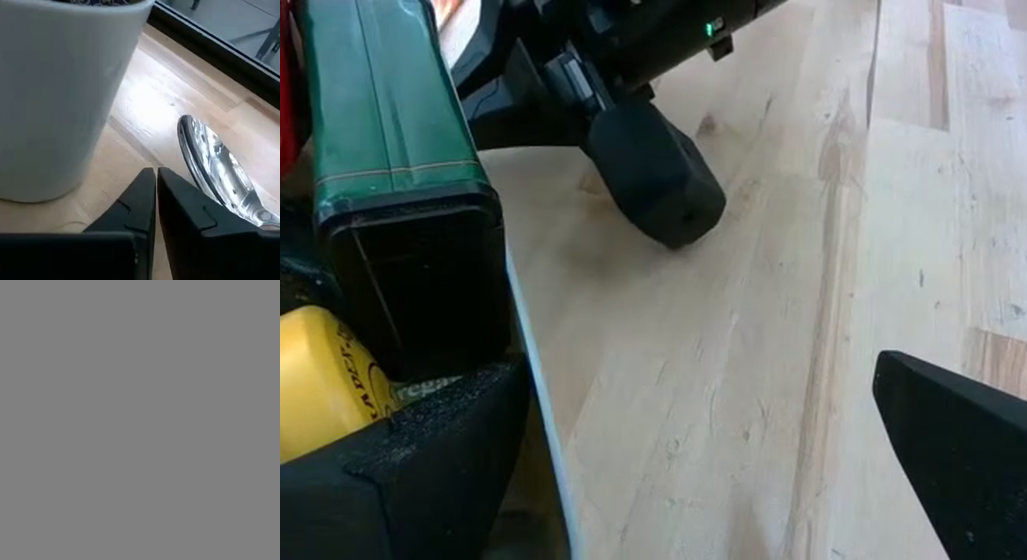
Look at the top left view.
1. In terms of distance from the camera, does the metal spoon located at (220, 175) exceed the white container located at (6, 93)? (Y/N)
Y.
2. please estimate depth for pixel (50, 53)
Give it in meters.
0.070 m.
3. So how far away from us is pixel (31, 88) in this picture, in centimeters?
7.7 cm.
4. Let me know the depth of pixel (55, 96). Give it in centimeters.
8.0 cm.
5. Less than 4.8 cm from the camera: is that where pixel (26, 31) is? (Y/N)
N.
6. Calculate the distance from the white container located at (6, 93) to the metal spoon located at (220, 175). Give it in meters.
0.103 m.
